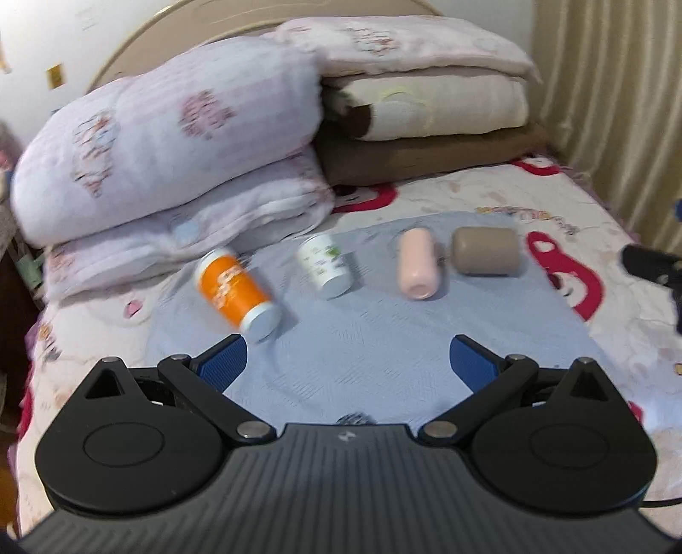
**Note to self: check how much farther the surface at (x=604, y=191) is from the camera than the surface at (x=282, y=289). Use centimetres.**
~35.3 centimeters

**What's the distance from my viewpoint to the surface at (x=452, y=144)? Use centimetres.**
~68.9 centimeters

**between the surface at (x=510, y=118) and the surface at (x=280, y=184) which is further from camera**
the surface at (x=510, y=118)

**Checking: how far is the surface at (x=555, y=50) from my camera right now? Use centimetres.**
~80.5 centimeters

**Distance, the surface at (x=510, y=118) to the surface at (x=452, y=144)? Use centimetres.**
~17.8 centimeters

**Please tell me the depth of the surface at (x=449, y=201) as seen from the camera. Use centimetres.**
~66.5 centimeters

